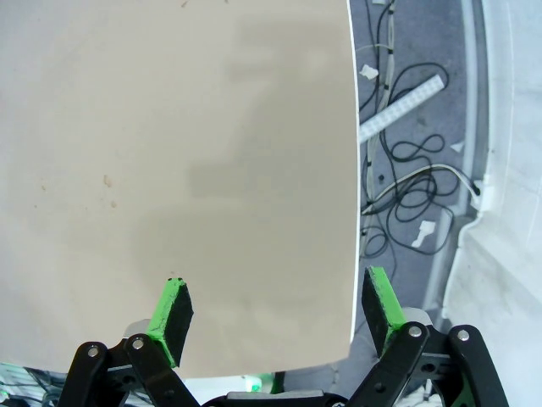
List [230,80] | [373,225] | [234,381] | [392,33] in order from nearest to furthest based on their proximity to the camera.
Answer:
[230,80]
[234,381]
[392,33]
[373,225]

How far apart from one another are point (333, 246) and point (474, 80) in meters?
1.308

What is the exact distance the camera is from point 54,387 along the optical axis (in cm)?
55.8

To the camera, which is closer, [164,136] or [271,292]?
[164,136]

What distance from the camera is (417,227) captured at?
1357mm

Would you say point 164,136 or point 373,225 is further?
point 373,225

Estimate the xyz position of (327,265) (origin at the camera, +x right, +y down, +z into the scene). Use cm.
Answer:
(5.8, 5.8, 31.3)

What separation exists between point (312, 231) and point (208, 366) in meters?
0.237

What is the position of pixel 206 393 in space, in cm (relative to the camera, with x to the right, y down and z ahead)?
(-12.5, 35.1, 50.4)

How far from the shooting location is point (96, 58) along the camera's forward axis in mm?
202

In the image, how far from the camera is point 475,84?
3.566ft

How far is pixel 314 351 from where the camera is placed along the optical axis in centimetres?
37.5

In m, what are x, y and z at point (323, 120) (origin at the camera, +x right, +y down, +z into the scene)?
(0.043, -0.074, 0.248)

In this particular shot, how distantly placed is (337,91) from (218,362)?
346mm

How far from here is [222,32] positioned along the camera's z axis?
0.685 ft

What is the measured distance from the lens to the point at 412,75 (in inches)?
42.06

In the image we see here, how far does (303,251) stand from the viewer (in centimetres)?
30.2

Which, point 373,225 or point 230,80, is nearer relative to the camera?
point 230,80

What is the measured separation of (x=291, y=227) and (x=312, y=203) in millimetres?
30

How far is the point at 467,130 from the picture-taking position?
46.48 inches

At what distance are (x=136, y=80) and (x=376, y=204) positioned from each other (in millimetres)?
1212

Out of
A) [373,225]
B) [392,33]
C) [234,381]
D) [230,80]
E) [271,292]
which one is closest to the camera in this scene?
[230,80]

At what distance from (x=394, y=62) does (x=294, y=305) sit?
1.088m
